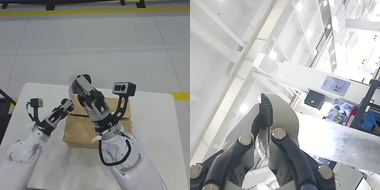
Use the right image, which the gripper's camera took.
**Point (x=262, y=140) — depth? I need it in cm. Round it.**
around 11 cm

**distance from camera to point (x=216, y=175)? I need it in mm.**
around 60 mm

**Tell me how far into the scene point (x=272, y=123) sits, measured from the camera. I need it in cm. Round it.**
around 10 cm

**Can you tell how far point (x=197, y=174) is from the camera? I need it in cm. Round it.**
around 6 cm

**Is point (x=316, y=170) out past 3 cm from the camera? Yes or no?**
yes

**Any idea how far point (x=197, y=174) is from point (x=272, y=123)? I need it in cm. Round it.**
around 5 cm

